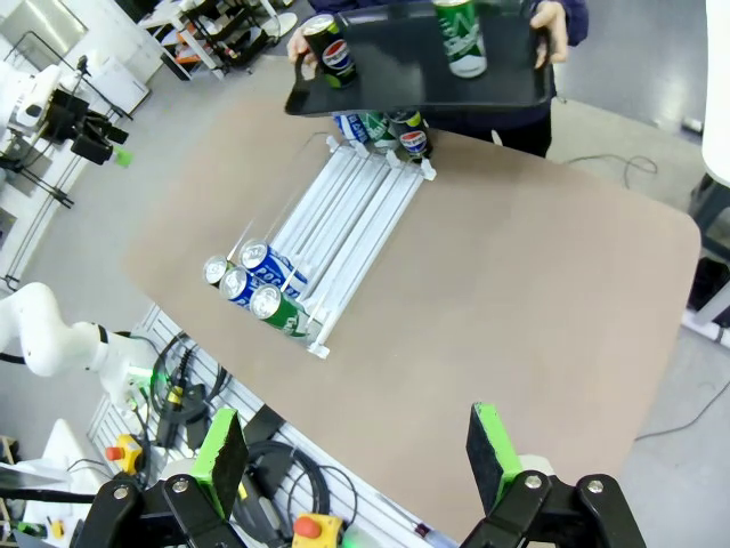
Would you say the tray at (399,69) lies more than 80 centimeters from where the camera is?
Nope
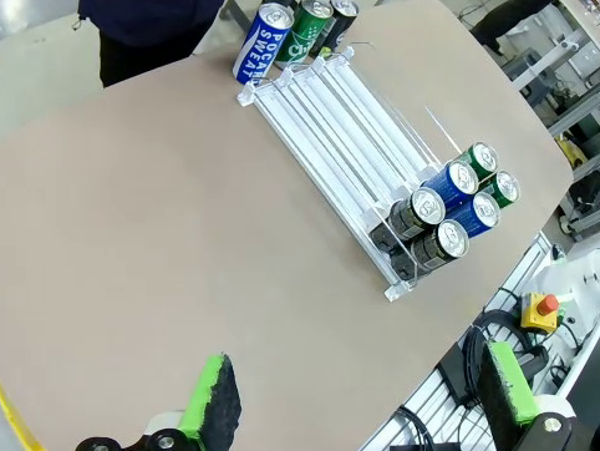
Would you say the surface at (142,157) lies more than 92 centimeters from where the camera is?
Nope
